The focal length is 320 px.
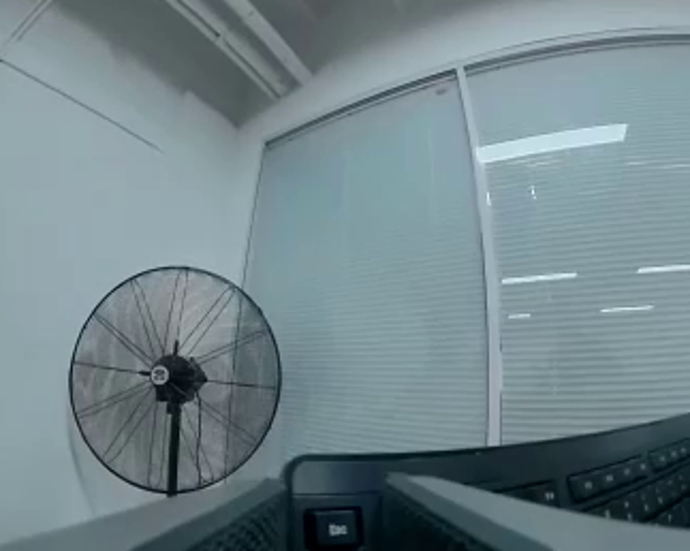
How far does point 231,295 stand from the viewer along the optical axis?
108.7cm

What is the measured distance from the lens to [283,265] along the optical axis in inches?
52.60

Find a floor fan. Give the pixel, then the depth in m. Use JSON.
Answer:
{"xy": [176, 376], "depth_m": 0.926}

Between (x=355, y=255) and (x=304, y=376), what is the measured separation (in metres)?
0.483

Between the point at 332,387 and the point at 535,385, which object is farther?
the point at 332,387

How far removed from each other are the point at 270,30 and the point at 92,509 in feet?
7.043

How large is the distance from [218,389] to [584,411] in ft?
3.676

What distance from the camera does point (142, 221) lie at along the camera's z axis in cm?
120.1

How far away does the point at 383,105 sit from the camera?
1346 mm

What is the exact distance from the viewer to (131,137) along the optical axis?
1.205 m

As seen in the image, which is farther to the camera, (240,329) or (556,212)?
(240,329)

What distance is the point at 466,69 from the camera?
117.5cm

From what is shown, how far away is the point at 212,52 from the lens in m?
1.578

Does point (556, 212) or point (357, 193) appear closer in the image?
point (556, 212)

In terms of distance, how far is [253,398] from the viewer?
104.0 cm

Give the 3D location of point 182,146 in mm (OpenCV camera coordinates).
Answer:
(-761, -637, 1424)

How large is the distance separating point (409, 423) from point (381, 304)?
39.7 cm

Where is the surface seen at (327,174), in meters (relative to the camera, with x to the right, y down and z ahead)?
(-0.071, -0.436, 1.375)
